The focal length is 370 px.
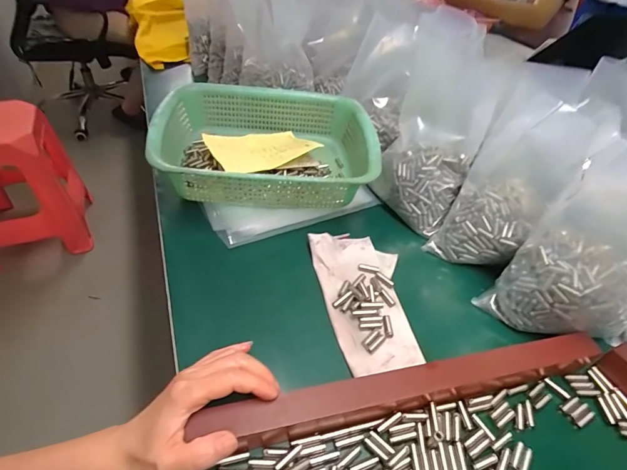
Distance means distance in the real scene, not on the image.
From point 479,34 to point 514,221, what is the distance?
28.7cm

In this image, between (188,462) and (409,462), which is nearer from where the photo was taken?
(188,462)

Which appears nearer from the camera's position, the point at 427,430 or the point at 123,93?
the point at 427,430

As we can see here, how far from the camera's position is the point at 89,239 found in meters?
1.36

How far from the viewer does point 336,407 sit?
0.964 ft

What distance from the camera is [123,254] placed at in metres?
1.77

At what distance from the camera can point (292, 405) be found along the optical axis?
11.40 inches

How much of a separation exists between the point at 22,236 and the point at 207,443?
126.3 cm

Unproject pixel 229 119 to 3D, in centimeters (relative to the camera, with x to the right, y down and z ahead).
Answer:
(-13.9, -19.1, 60.7)

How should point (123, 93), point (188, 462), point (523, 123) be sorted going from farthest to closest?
point (123, 93) > point (523, 123) > point (188, 462)

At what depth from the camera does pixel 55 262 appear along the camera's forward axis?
4.041ft

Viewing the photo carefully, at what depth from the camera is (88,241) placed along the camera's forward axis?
4.468 feet

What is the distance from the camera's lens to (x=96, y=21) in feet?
4.72

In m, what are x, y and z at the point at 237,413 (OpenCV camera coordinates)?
(-0.058, 0.137, 0.282)

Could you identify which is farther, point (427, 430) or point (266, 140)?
point (266, 140)

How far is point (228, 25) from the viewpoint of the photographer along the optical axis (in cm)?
73.7

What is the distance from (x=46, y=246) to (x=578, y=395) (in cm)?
141.7

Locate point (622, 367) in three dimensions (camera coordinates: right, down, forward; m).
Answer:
(0.311, 0.134, 0.371)

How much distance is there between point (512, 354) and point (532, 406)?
54 millimetres

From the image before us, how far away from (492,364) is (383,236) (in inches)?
8.80

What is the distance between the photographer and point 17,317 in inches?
48.66

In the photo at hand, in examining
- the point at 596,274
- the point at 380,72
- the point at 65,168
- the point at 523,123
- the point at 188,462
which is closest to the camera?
the point at 188,462

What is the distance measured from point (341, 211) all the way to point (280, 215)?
0.10m
